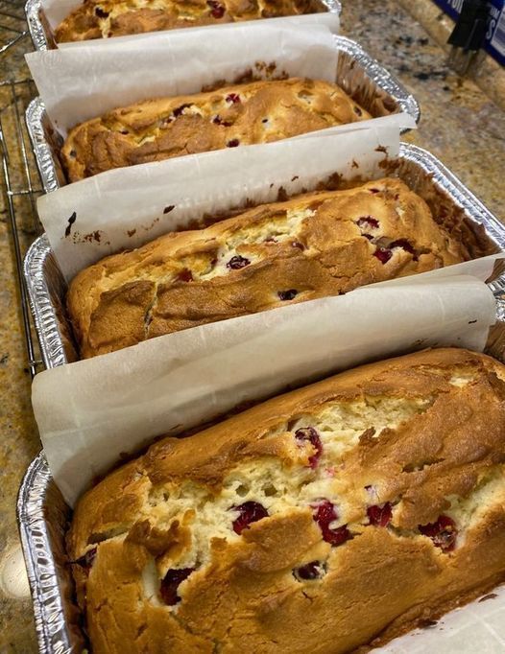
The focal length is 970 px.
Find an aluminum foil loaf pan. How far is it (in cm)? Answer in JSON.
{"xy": [348, 77], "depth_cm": 55.7}
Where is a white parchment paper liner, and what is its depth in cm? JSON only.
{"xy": [240, 365], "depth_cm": 41.0}
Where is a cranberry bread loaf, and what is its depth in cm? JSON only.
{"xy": [257, 265], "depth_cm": 43.7}
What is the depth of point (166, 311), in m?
0.430
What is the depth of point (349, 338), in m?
0.418
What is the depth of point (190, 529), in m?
0.369
